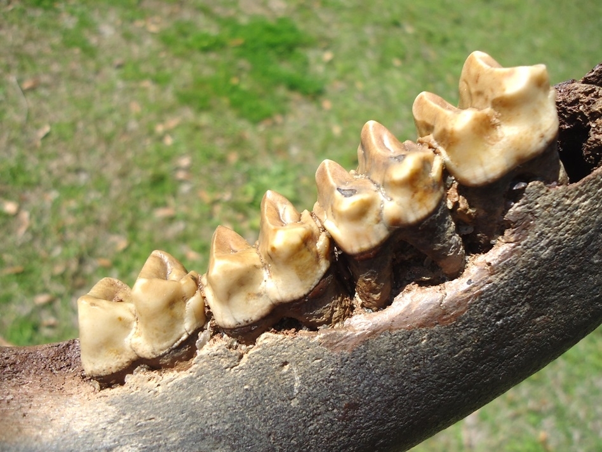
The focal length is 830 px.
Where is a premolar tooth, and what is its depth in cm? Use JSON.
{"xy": [273, 273], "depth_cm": 14.2}
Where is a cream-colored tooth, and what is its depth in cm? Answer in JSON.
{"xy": [412, 194], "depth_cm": 13.5}
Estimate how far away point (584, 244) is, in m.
0.142
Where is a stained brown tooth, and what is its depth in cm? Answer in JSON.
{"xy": [492, 141], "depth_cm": 13.3}
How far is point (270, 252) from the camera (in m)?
0.139
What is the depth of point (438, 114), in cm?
13.8
